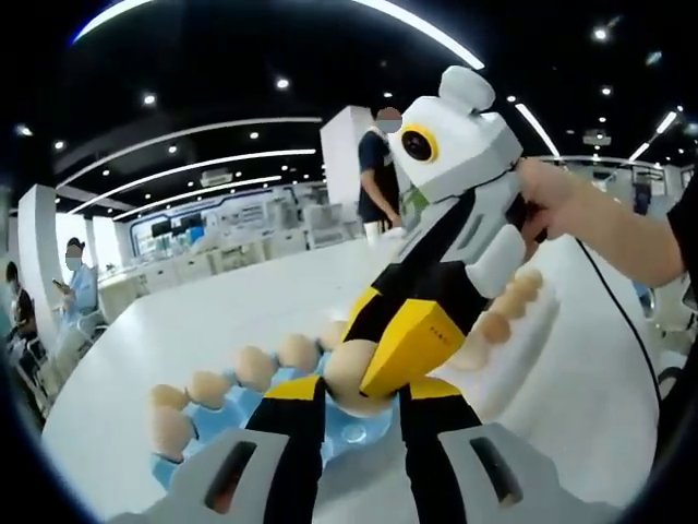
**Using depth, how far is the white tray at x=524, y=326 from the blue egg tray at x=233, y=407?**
Approximately 28.7 centimeters.

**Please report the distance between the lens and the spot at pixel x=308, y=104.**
Approximately 304.6 centimeters.

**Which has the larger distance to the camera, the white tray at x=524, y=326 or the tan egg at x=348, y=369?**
The white tray.

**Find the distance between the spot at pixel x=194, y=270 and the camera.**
Approximately 205.5 centimeters.

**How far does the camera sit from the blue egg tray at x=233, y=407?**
Approximately 14.3 centimeters.

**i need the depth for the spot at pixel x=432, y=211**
Approximately 16.0 centimeters.

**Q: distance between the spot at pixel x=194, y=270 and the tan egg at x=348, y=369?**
Approximately 261.7 centimeters.

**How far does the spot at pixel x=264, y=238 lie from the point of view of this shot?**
Approximately 269.8 centimeters.

